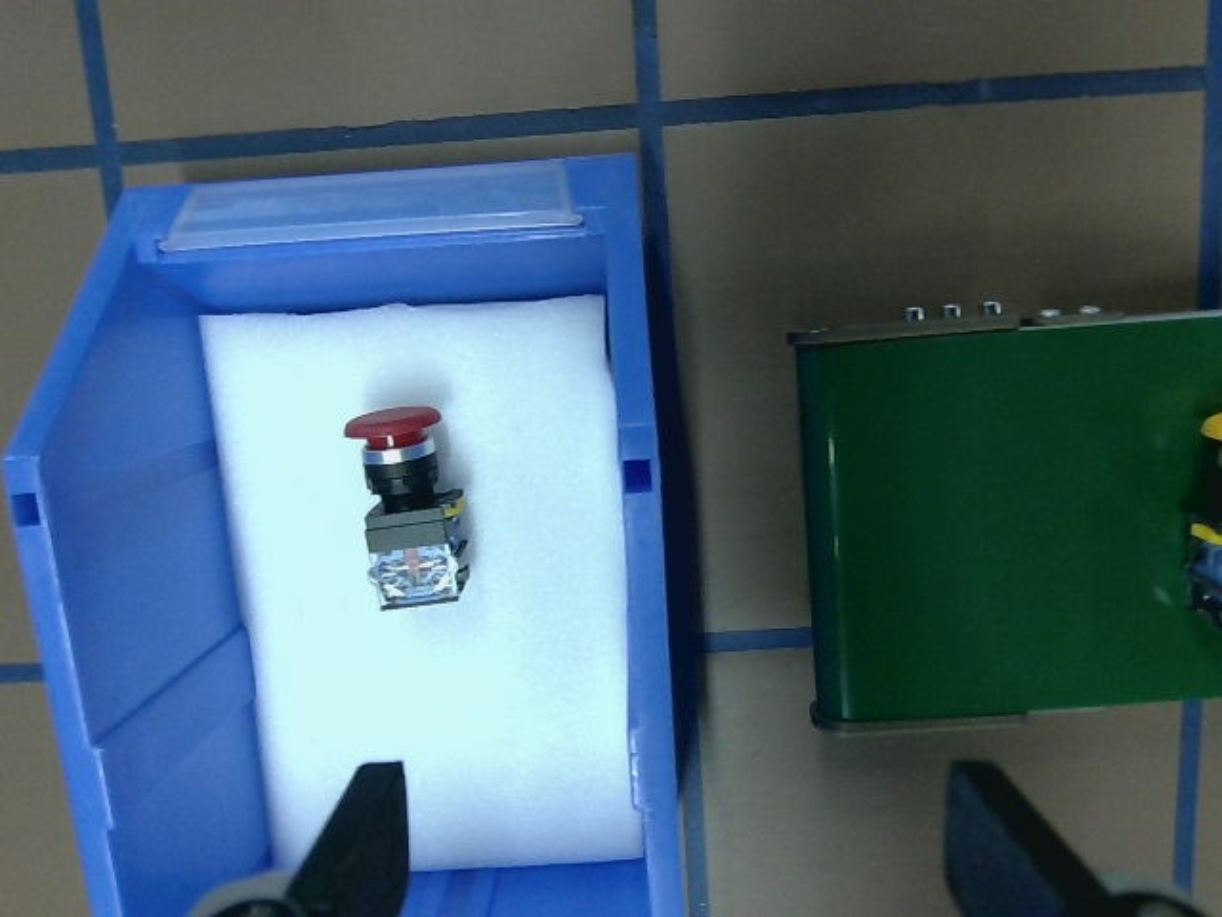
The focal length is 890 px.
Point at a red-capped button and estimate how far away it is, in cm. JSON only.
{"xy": [413, 507], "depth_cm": 35.2}
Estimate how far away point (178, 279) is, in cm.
34.3
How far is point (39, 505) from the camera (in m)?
0.272
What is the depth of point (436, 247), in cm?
32.6
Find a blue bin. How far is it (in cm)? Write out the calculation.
Pixel: (650, 572)
Edges: (21, 570), (663, 535)
Size in pixels = √((663 − 21)² + (570 − 535)²) = 643 px
True size ≈ 20.1 cm
Distance = focal length × true size / size in pixels = 890 × 20.1 / 643 = 27.8 cm
